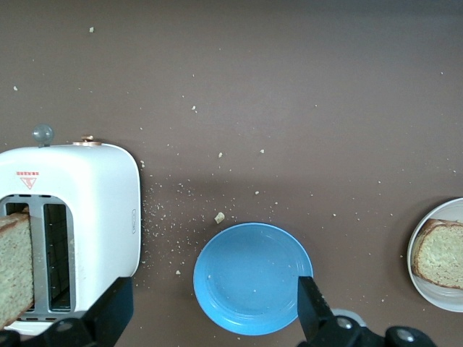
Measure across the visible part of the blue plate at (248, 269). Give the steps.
Real size ≈ 19.5 cm
Edges: (231, 330), (270, 225)
Apparent size = √((270 − 231)² + (330 − 225)²) = 112 px
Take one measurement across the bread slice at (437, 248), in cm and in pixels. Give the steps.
Real size ≈ 11.1 cm
Edges: (437, 220), (437, 285)
Apparent size = 285 − 220 = 65 px
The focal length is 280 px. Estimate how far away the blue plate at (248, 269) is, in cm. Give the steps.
Distance from the camera = focal length × real size ÷ apparent size = 280 × 19.5 ÷ 112 = 48.8 cm
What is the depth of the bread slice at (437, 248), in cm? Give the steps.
Distance from the camera = focal length × real size ÷ apparent size = 280 × 11.1 ÷ 65 = 47.8 cm
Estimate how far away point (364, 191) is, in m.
0.464
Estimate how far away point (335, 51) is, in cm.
43.6
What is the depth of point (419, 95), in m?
0.443
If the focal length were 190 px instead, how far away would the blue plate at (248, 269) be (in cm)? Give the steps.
Distance from the camera = focal length × real size ÷ apparent size = 190 × 19.5 ÷ 112 = 33.1 cm
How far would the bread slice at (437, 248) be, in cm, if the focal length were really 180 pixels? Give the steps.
Distance from the camera = focal length × real size ÷ apparent size = 180 × 11.1 ÷ 65 = 30.7 cm
